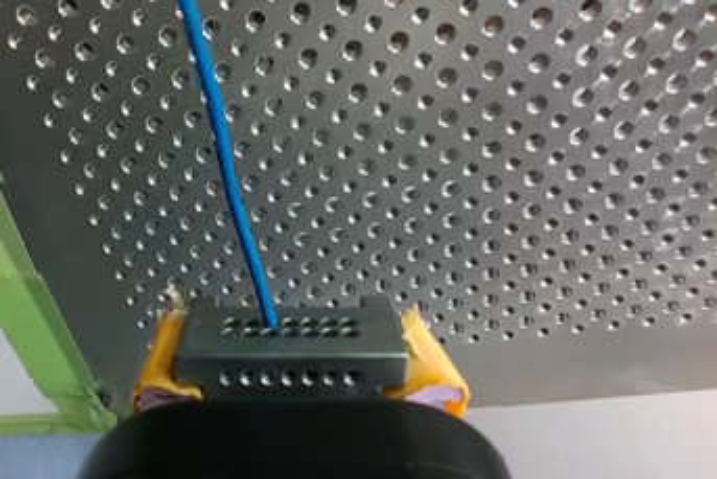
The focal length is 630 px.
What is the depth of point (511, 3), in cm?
26.6
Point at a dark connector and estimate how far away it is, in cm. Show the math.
Pixel: (293, 339)
Endpoints: (178, 348), (404, 348)
Size in pixels = 404 - 178 = 226 px
Actual size ≈ 3.9 cm
Distance from the camera = focal length * actual size / size in pixels = 630 * 3.9 / 226 = 10.9 cm
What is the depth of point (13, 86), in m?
0.301
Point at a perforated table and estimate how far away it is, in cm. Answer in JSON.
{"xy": [513, 134], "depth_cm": 30.3}
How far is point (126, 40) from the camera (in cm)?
28.8
